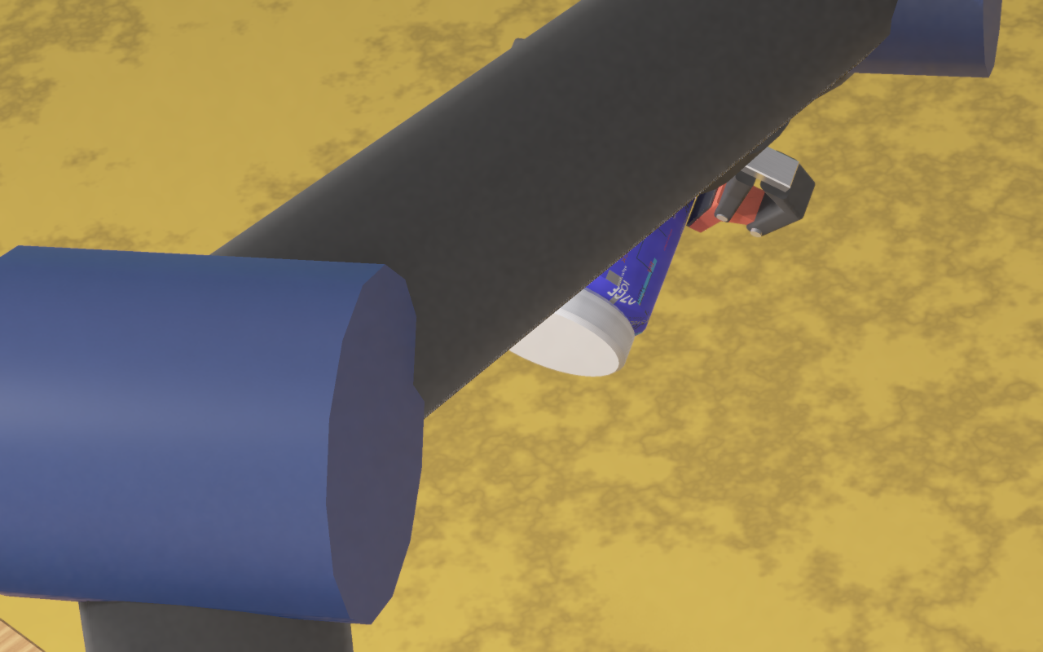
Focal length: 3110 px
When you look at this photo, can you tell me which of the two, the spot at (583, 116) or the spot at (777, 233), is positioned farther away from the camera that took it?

The spot at (777, 233).

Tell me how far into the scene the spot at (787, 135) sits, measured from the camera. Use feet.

Roughly 9.0 feet.

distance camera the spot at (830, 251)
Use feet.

Roughly 8.6 feet.

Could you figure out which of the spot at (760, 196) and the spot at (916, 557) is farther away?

The spot at (916, 557).

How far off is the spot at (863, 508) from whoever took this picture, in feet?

Roughly 7.8 feet.

